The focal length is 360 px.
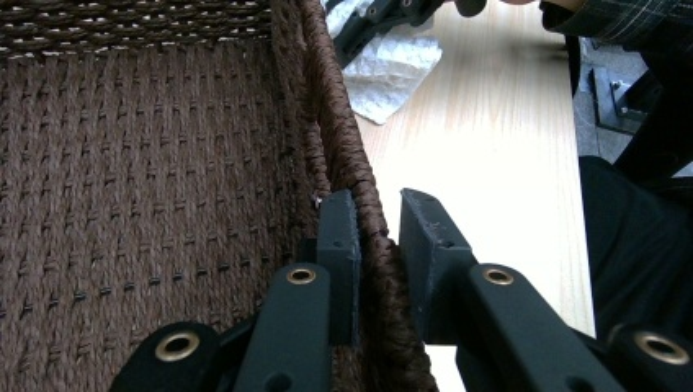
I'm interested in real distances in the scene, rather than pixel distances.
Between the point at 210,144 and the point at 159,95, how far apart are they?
2.25 inches

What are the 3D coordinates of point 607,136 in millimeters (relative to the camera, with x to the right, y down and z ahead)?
(919, -211, 1240)

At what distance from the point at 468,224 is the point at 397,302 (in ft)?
0.559

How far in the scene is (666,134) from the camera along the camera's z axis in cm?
40.8

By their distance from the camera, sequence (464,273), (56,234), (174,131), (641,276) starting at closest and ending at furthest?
1. (464,273)
2. (56,234)
3. (174,131)
4. (641,276)

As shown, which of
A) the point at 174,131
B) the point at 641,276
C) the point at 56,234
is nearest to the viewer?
the point at 56,234

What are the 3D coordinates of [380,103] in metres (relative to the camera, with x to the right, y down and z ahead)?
(0.026, -0.072, 0.277)

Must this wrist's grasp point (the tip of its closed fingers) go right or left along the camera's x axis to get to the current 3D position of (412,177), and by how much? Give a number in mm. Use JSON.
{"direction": "right", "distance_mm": 37}

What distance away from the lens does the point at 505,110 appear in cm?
29.4

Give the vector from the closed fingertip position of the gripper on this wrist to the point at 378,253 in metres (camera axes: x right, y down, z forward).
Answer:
(-0.002, 0.007, -0.024)

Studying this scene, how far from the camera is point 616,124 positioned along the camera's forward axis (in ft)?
4.144

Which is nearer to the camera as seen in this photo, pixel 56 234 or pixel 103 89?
pixel 56 234

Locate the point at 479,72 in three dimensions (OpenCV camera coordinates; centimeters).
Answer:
(11.8, -11.0, 31.4)

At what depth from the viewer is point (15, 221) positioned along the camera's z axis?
20.3cm

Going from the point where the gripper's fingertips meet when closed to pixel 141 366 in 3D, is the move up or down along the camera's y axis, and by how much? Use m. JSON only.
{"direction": "down", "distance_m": 0.018}

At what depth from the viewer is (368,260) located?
0.092 metres

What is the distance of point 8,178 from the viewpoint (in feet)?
0.706

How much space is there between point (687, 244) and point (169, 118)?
0.458 metres

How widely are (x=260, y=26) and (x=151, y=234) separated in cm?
17.2

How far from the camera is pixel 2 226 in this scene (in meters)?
0.201

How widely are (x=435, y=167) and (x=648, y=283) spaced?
0.226 m

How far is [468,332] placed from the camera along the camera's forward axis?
2.75 inches

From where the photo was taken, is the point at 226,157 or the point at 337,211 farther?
the point at 226,157

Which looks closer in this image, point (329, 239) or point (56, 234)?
point (329, 239)

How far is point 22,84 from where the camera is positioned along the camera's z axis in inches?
9.72

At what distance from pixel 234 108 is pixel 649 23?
31.4 centimetres

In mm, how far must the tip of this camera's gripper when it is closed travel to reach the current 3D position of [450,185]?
153
